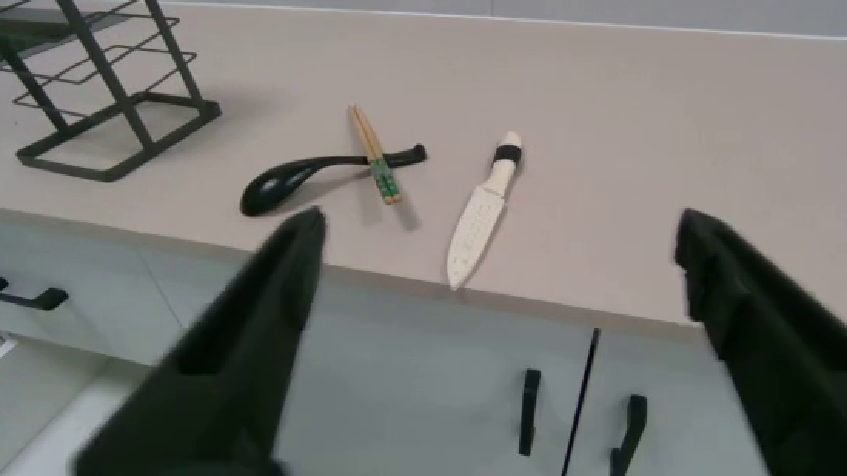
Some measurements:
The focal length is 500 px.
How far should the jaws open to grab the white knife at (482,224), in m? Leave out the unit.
0.030
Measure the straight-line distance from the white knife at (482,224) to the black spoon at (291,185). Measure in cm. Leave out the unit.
15.4
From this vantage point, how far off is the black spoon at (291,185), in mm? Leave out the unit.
394
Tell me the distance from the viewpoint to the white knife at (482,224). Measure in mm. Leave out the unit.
377
